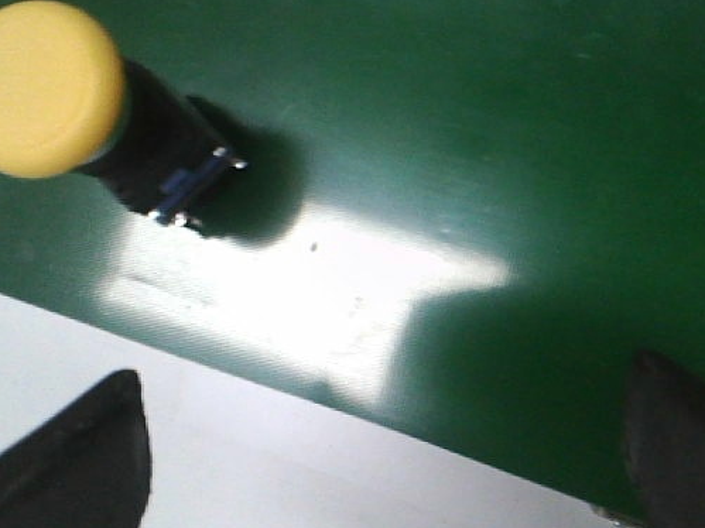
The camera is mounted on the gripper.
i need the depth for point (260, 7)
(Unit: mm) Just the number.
217
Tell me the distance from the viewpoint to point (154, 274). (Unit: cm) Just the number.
21.8
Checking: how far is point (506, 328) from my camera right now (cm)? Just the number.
19.6
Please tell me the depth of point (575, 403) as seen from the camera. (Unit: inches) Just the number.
7.5
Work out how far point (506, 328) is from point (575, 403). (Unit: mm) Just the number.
27
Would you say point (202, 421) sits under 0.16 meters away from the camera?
no
